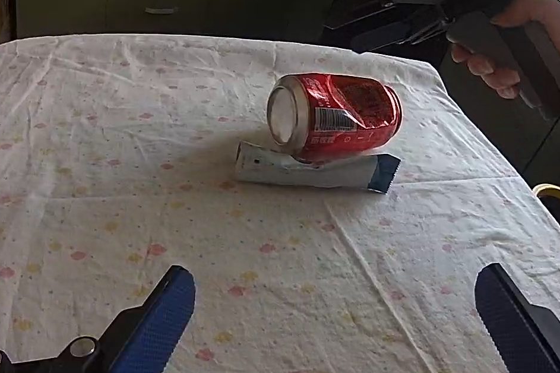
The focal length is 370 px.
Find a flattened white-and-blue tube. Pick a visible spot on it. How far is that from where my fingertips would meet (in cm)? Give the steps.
Where the fingertips would meet: at (329, 269), depth: about 13.1 cm
Flattened white-and-blue tube: at (316, 174), depth: about 27.6 cm
Forward = object depth - fingertip depth = 27.6 - 13.1 = 14.5 cm
Right of the fingertips: about -1.0 cm
Down from the fingertips: about -3.4 cm
Straight-line distance = sqrt(forward^2 + right^2 + down^2) = sqrt(14.5^2 + (-1.0)^2 + (-3.4)^2) = 14.9 cm
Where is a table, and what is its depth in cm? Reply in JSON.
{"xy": [37, 198], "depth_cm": 18.6}
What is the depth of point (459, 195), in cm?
34.1
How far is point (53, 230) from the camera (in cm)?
17.6
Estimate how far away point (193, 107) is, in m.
0.317
